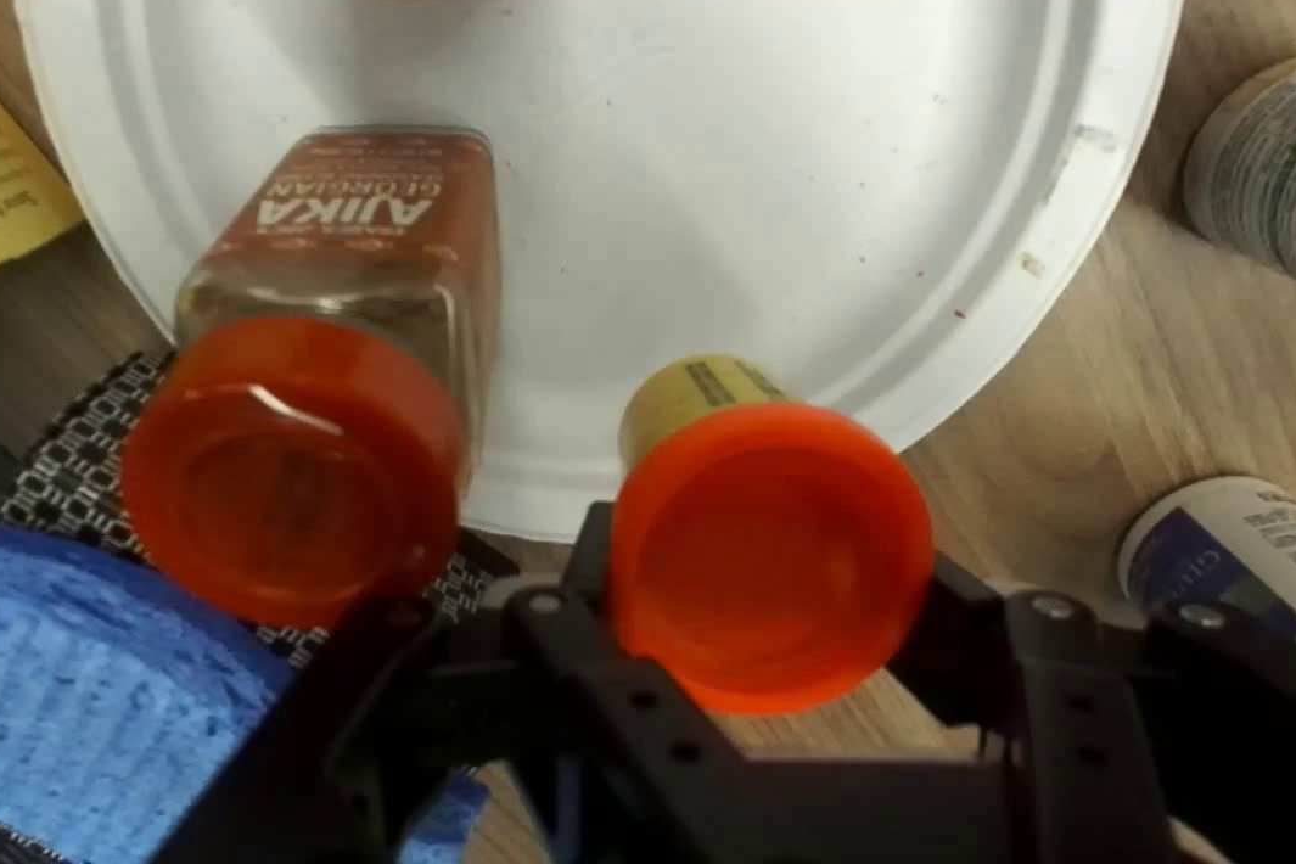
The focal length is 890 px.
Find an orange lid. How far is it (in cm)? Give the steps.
Pixel: (768, 553)
Endpoints: (625, 481), (907, 635)
Span in pixels = √((907 - 625)² + (635 - 481)²) = 321 px
Actual span ≈ 5.1 cm
Depth = focal length × actual span / span in pixels = 890 × 5.1 / 321 = 14.1 cm
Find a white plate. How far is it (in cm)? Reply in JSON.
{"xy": [801, 196], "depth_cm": 20.1}
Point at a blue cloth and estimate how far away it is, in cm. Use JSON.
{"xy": [71, 706], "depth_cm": 16.3}
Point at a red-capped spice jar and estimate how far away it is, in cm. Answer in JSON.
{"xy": [293, 470], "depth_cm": 11.4}
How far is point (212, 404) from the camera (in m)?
0.11
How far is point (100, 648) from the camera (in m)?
0.15
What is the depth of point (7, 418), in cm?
23.5
